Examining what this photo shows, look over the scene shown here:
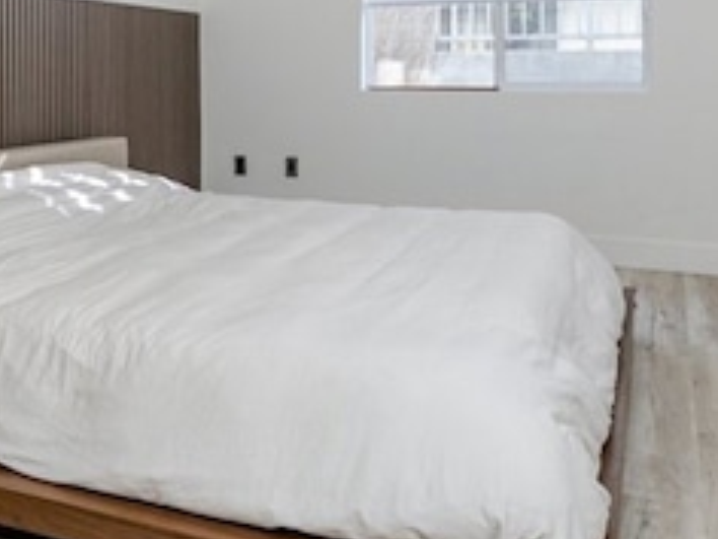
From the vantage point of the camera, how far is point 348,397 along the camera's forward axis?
5.47ft

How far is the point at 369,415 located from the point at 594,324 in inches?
41.6

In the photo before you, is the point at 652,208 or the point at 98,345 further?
the point at 652,208

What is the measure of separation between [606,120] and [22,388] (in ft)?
12.5

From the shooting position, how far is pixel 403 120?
17.1ft

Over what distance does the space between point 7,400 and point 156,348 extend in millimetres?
368

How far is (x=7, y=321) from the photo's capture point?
1894 millimetres

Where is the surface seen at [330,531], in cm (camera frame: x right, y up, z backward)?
(-6, -45, -167)

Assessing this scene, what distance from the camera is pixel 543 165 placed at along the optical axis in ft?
16.6

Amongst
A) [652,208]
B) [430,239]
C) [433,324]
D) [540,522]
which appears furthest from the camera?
[652,208]

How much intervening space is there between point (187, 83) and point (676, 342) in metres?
3.09

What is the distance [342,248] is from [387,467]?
3.51ft

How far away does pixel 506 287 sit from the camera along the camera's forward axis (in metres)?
2.19

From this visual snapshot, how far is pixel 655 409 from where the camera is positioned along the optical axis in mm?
2966

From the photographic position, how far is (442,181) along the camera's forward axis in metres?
5.21

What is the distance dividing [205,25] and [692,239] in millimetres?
2978

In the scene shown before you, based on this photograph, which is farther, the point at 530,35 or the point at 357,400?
the point at 530,35

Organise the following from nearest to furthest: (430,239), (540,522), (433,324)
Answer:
1. (540,522)
2. (433,324)
3. (430,239)

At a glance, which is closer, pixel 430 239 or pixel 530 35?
pixel 430 239

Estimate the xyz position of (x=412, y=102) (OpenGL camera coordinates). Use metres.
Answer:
(0.29, 0.97, -5.18)

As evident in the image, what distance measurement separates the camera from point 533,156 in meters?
5.06

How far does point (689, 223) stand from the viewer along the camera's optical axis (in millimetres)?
4914

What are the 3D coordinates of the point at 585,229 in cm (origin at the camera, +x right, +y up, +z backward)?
(116, 24, -505)
